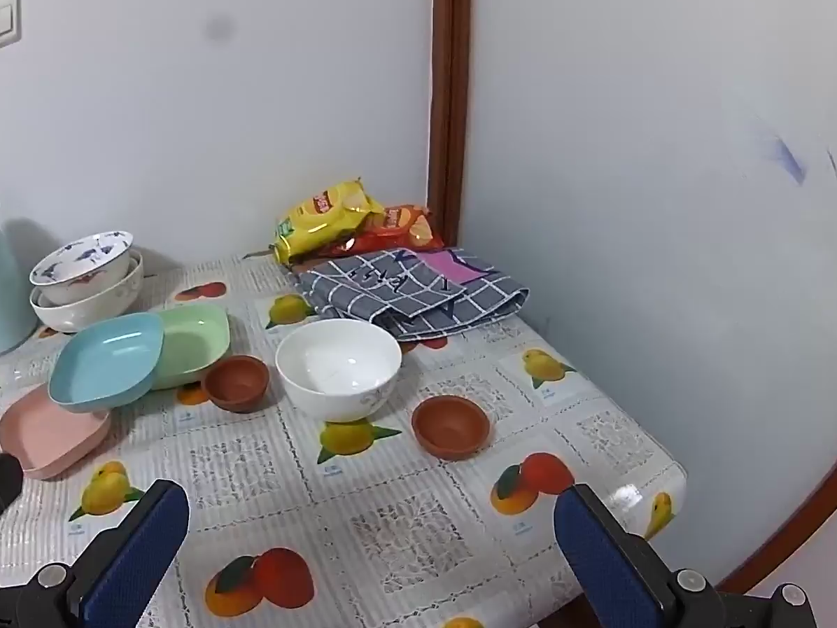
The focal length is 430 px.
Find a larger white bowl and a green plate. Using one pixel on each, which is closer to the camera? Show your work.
Larger white bowl: pixel (337, 369), depth ≈ 45.8 cm
Green plate: pixel (197, 331), depth ≈ 53.9 cm
Compare the depths: 45.8 < 53.9
Closer: larger white bowl
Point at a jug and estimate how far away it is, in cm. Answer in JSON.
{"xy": [11, 325], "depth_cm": 49.9}
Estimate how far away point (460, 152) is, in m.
0.772
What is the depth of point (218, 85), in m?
0.573
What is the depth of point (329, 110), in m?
0.679
